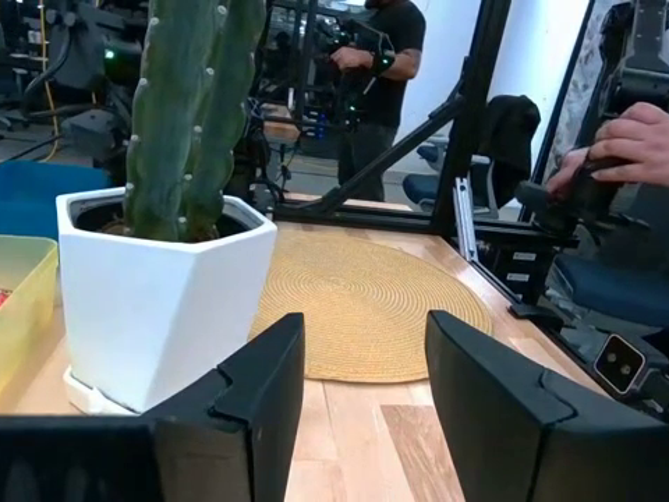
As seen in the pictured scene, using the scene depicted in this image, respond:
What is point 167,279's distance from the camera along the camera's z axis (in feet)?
0.847

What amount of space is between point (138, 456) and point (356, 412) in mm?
355

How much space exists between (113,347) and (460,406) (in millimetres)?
271

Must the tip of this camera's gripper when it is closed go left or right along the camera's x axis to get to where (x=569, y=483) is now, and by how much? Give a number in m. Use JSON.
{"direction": "right", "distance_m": 0.020}

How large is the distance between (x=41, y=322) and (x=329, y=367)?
26.1 cm

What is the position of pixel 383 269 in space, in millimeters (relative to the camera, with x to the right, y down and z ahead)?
(70, 27, 646)

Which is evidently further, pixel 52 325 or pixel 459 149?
pixel 459 149

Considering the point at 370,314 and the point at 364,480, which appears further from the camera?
the point at 370,314

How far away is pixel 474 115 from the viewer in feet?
2.475

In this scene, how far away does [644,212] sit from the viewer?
2.056 metres

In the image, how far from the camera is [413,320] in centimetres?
52.2

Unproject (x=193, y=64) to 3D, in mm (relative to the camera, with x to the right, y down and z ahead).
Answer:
(-78, -103, 247)

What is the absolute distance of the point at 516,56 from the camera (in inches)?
127.37

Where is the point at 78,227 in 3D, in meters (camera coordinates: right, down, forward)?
(-0.162, -0.015, 0.282)

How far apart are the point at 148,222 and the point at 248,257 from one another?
68mm

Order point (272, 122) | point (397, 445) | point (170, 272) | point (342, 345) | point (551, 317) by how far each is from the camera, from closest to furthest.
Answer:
point (170, 272)
point (397, 445)
point (342, 345)
point (551, 317)
point (272, 122)

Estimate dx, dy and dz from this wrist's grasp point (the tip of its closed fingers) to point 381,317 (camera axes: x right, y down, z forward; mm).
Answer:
(45, 56, 409)

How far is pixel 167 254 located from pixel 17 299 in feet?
0.529

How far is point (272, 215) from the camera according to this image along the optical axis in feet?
2.507

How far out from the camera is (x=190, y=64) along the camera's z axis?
24.7 centimetres

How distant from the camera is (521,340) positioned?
51.6cm

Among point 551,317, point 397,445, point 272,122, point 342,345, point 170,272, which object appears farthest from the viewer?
point 272,122

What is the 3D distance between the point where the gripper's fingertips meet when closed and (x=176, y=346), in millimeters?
205

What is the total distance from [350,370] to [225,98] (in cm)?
26.4

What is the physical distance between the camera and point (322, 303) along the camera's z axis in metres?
0.532

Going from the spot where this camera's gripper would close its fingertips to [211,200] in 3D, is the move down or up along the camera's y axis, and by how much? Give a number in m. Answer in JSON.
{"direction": "up", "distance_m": 0.053}

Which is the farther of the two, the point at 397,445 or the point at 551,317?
the point at 551,317
